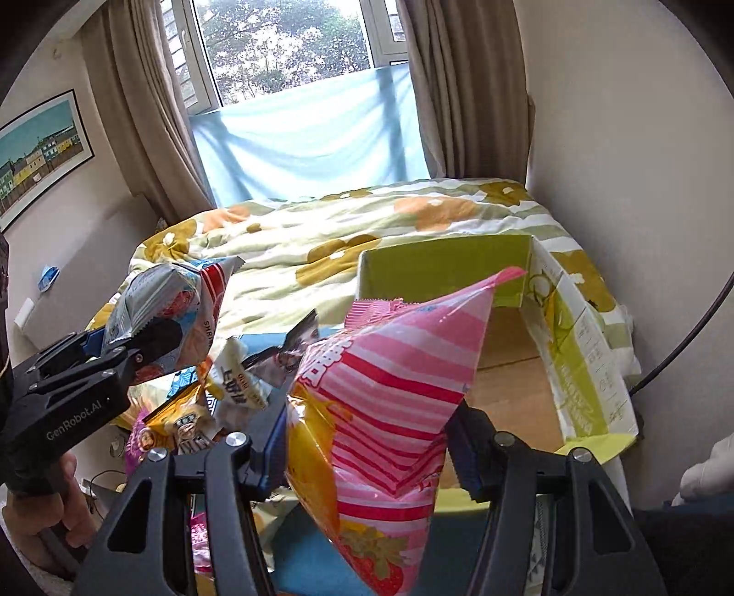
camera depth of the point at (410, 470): 75 mm
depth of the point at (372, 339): 82 mm
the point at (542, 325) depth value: 335 mm
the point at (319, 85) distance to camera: 1056 mm
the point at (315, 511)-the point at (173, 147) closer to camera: the point at (315, 511)
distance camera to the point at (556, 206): 959 mm
